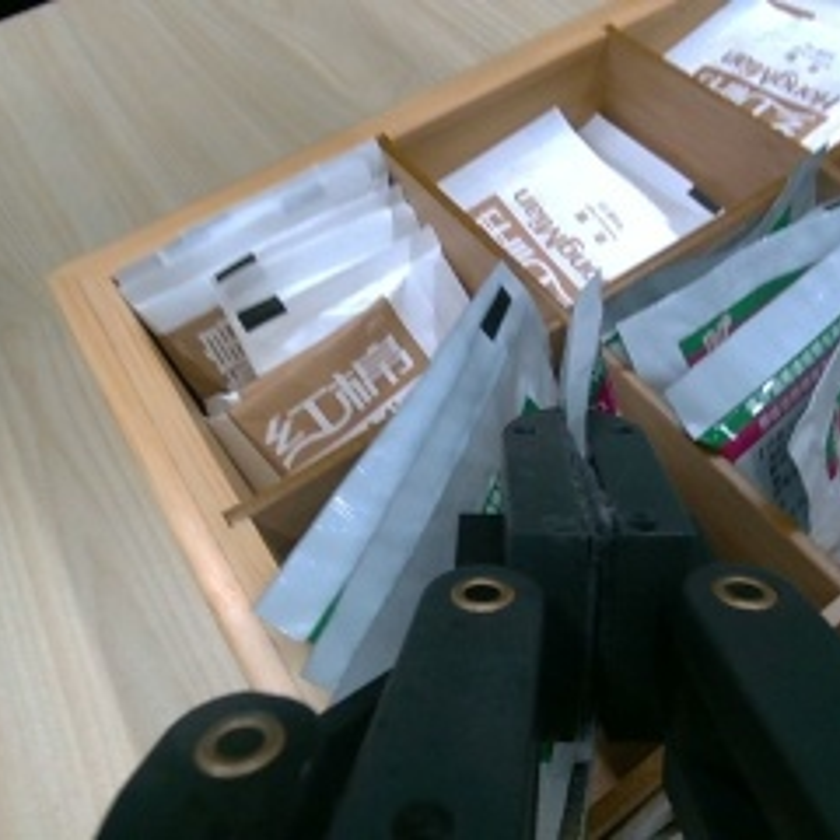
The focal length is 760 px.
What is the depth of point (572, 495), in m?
0.084
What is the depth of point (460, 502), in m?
0.116
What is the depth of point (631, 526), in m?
0.078
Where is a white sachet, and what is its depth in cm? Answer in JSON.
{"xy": [414, 477], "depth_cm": 11.5}
